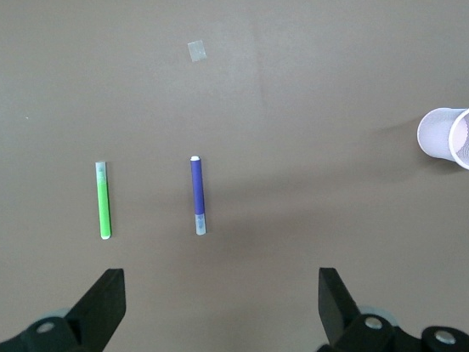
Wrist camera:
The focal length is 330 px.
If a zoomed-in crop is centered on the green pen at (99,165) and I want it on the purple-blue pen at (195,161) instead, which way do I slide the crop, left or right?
Right

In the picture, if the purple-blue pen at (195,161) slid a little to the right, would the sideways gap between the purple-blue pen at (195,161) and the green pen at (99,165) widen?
Yes

